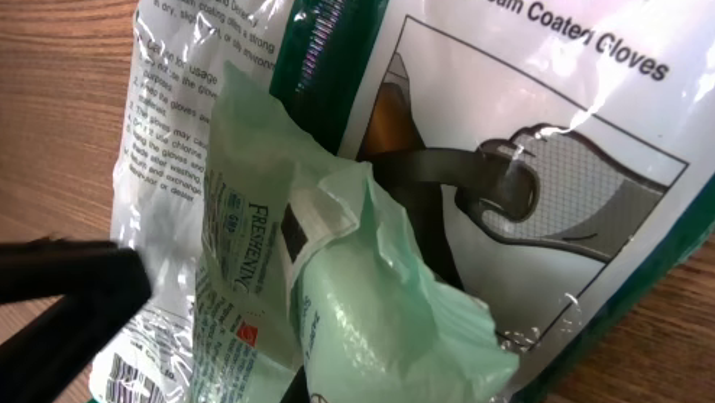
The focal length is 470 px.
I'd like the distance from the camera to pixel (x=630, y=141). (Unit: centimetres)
About 7.3 cm from the camera.
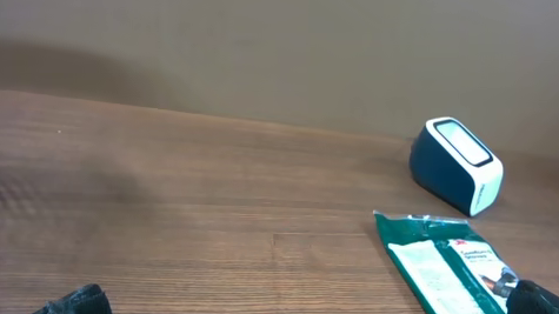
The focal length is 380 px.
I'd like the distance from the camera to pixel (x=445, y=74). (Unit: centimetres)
About 62.3 cm from the camera.
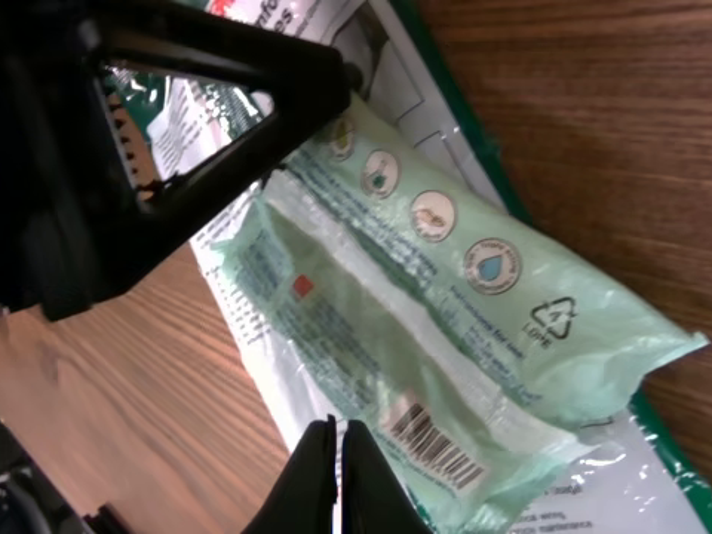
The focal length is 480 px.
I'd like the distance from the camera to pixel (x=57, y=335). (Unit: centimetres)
About 38.6 cm from the camera.
